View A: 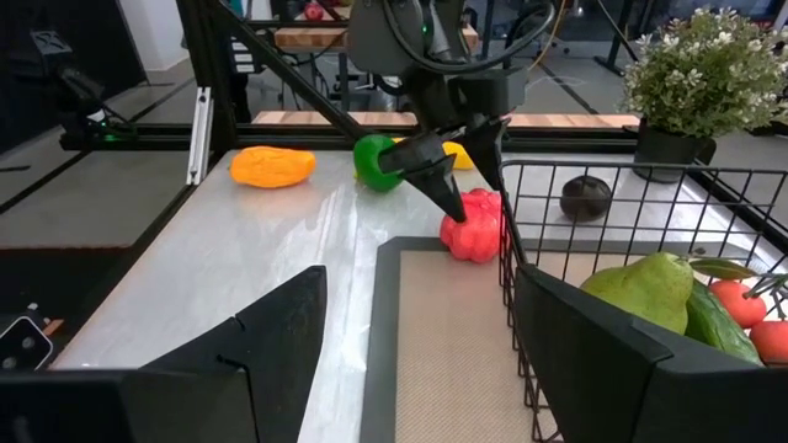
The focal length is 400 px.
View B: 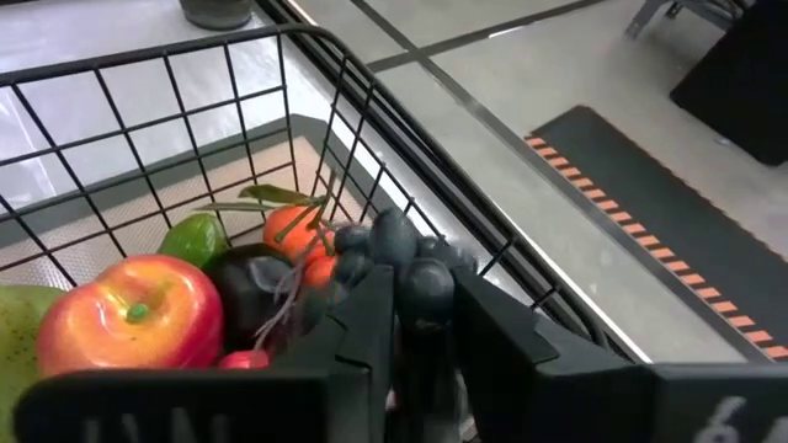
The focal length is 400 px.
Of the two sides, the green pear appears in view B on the left.
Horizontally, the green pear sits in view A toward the right.
